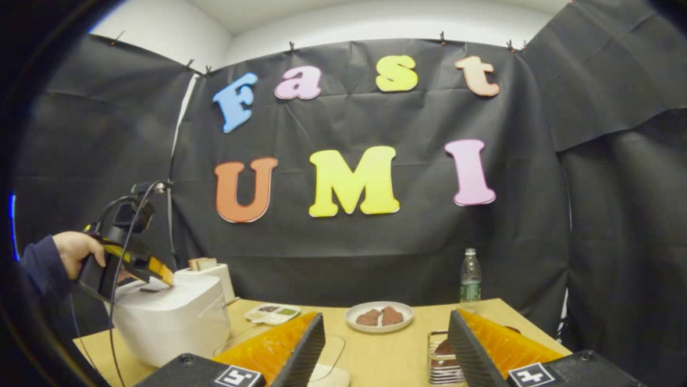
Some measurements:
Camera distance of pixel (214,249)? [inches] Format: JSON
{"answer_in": 37}

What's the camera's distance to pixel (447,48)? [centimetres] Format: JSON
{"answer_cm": 105}

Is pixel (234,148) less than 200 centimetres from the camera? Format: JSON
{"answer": true}

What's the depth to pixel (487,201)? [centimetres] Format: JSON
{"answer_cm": 86}

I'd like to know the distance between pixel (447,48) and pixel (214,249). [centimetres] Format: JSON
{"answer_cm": 159}

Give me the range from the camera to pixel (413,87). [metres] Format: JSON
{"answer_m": 1.04}

